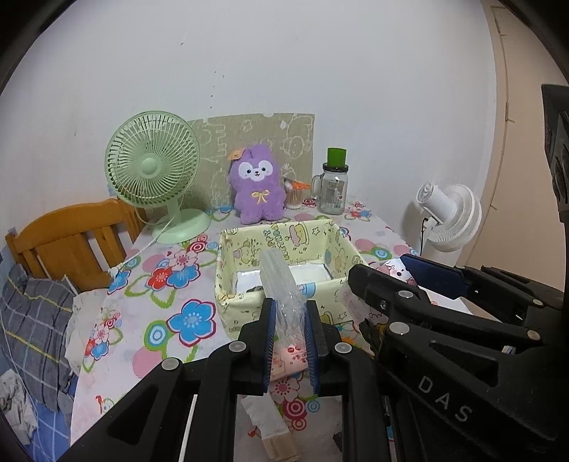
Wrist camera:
* **object width the purple plush:** 12.4 cm
* **the purple plush camera depth:** 54.7 cm
* **camera depth of the green fan:** 33.9 cm
